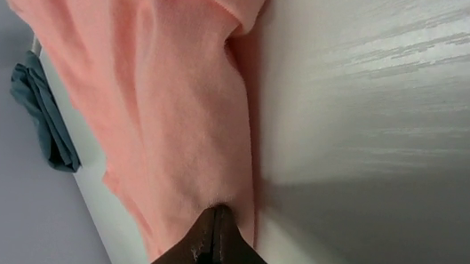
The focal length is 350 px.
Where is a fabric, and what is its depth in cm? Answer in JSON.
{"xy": [31, 92], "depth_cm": 56.7}
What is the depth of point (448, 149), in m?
0.074
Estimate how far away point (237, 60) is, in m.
0.127
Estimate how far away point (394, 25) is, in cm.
7.4
